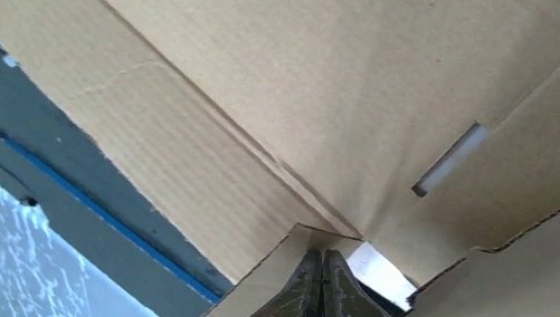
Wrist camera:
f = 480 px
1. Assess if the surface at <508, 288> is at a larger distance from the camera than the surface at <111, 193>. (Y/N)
N.
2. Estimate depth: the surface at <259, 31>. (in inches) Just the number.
5.8
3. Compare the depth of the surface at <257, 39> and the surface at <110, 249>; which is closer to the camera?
surface at <257, 39>
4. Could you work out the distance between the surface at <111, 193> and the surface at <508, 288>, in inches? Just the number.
7.9
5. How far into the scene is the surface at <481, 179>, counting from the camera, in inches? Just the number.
4.8
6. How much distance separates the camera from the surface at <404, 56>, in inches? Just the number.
4.8
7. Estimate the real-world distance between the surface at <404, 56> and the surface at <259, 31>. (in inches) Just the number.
1.8
